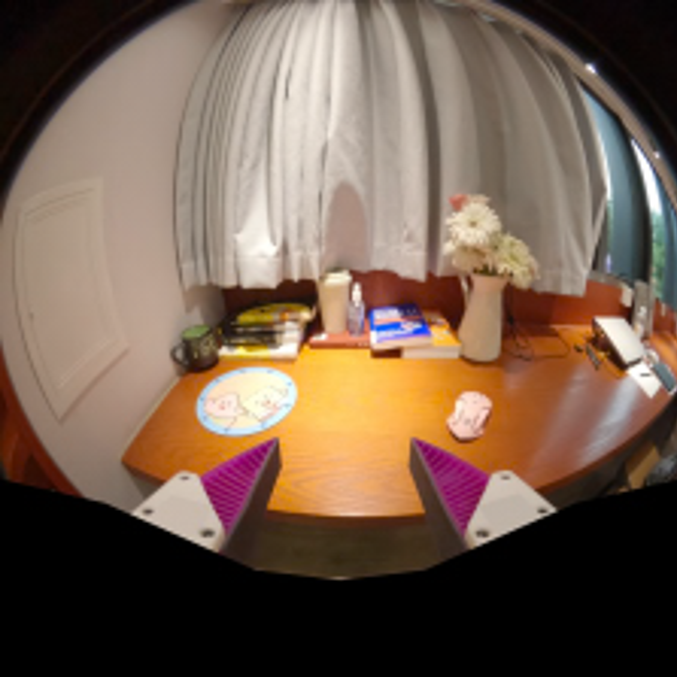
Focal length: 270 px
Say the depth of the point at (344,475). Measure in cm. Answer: 35.1 cm, roughly.
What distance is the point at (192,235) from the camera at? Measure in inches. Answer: The point at (192,235) sits about 22.4 in away.
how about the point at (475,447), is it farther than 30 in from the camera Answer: no
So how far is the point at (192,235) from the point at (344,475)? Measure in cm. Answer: About 63.8 cm apart.
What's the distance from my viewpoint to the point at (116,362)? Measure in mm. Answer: It's roughly 375 mm from the lens.
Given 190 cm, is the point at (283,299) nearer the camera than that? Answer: yes
